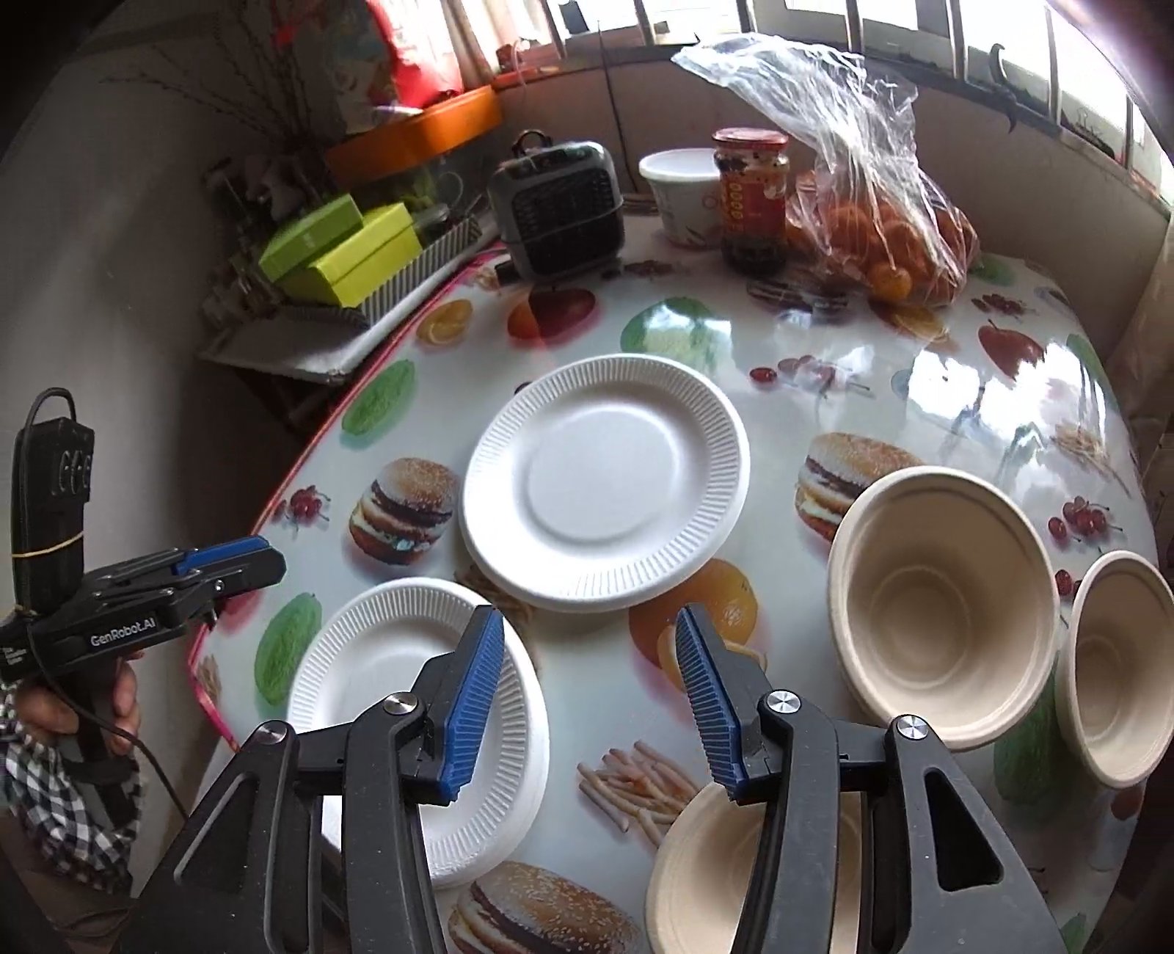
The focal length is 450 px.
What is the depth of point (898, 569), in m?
0.193
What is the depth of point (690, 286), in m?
0.370
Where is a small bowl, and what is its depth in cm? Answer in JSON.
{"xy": [943, 604], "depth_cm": 17.8}
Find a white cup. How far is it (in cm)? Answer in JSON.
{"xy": [682, 177], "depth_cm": 33.5}
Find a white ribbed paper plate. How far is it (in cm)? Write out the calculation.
Pixel: (609, 478)
Edge pixels: (470, 550), (738, 416)
Size in the image = √((738 - 470)² + (550 - 416)²) = 300 px
Real size ≈ 17.5 cm
Distance = focal length × real size / size in the image = 450 × 17.5 / 300 = 26.2 cm
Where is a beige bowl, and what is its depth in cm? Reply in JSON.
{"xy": [703, 869], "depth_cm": 13.8}
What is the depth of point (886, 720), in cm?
12.6
